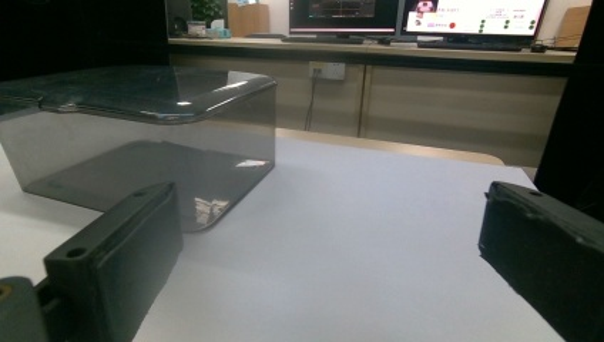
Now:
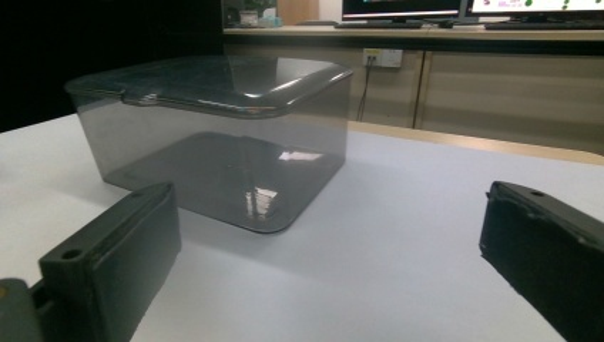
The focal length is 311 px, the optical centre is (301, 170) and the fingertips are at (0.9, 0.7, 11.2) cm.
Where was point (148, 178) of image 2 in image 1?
[76, 187]
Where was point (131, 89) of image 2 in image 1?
[50, 96]
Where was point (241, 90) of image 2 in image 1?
[163, 98]
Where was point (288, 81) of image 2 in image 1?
[211, 90]
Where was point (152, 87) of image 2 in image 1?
[72, 95]
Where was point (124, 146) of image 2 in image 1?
[46, 154]
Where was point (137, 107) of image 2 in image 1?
[57, 114]
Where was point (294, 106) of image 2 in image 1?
[211, 112]
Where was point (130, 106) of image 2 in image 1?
[50, 113]
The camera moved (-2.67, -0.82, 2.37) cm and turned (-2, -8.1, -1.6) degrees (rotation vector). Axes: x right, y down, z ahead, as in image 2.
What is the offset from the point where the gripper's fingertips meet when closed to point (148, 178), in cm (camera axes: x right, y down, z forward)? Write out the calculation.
Match in image 1: (76, 187)
Lens distortion: small, but the point shifts too little to triangulate reliably
Estimated depth ≈ 27.9 cm
Right of the camera = (x - centre x) · depth / focal length = (148 - 301) · 27.9 / 311 = -13.7 cm
Down from the camera = (y - centre y) · depth / focal length = (178 - 170) · 27.9 / 311 = 0.7 cm
Offset = (right, down, depth) - fingertips = (-13.7, 0.7, 27.9) - (0.9, 0.7, 11.2) = (-14.6, 0.0, 16.7) cm
Would closing now pinch that exact spot? no
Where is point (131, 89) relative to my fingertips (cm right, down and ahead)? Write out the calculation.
Match in image 1: (50, 96)
Lens distortion: small, but the point shifts too little to triangulate reliably
Estimated depth ≈ 24.1 cm
Right of the camera ≈ -13.3 cm
Down from the camera ≈ -6.4 cm
Offset = (right, down, depth) - fingertips = (-13.3, -6.4, 24.1) - (0.9, 0.7, 11.2) = (-14.2, -7.1, 12.9) cm
Would closing now pinch that exact spot? no
